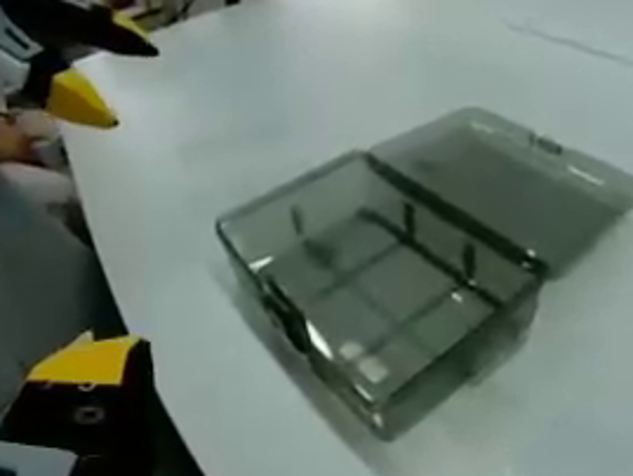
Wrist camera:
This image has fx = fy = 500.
**Question:** depth from camera for pixel (380,352)
A) 44 centimetres
B) 27 centimetres
C) 71 centimetres
D) 117 centimetres
**Answer:** B)

**Question:** Distance of pixel (450,397) from the lens?
A) 46 centimetres
B) 177 centimetres
C) 24 centimetres
D) 91 centimetres
**Answer:** C)

**Question:** pixel (163,354) further from lens than pixel (81,422)
A) No
B) Yes
**Answer:** B)

